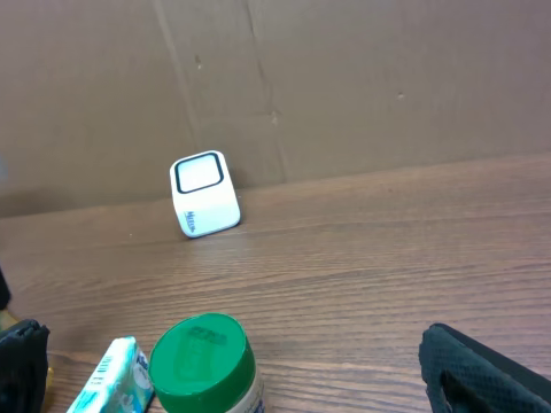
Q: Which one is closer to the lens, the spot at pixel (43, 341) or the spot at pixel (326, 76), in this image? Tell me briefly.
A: the spot at pixel (43, 341)
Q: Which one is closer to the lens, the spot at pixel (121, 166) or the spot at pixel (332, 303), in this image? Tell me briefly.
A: the spot at pixel (332, 303)
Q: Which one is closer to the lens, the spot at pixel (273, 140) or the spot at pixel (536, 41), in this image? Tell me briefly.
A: the spot at pixel (536, 41)
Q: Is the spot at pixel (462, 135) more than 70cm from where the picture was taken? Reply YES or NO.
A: NO
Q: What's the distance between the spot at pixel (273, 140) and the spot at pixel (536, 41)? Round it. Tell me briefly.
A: Estimated: 37cm.
